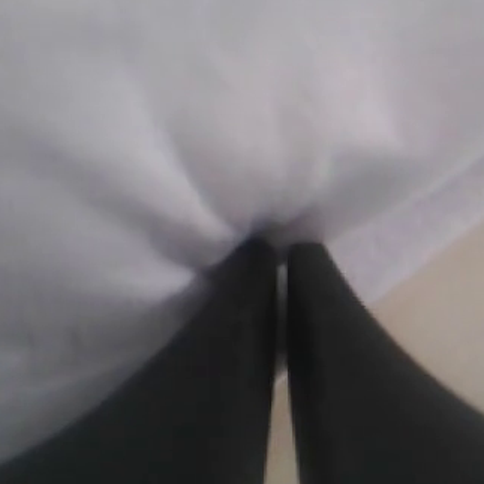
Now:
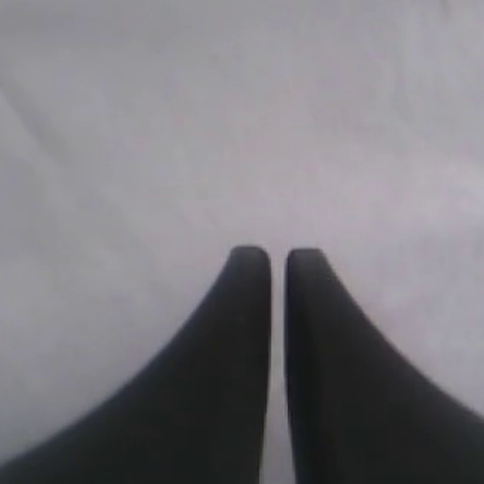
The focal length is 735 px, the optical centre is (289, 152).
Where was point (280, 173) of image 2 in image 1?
out of view
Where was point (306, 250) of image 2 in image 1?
moved
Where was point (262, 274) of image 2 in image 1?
on the gripper
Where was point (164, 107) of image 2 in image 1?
out of view
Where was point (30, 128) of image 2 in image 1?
out of view
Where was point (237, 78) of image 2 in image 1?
out of view
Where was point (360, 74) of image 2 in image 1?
out of view
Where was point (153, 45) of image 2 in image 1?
out of view
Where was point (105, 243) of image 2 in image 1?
out of view
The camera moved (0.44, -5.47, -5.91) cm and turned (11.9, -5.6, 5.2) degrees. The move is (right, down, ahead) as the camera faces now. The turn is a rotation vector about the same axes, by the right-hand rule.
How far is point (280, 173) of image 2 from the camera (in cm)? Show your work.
Match in image 1: out of view, so can't triangulate
Depth by eye ≈ 17.5 cm
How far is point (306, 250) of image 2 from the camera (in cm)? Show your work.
Match in image 1: it moved, so can't triangulate
Depth by eye ≈ 11.7 cm
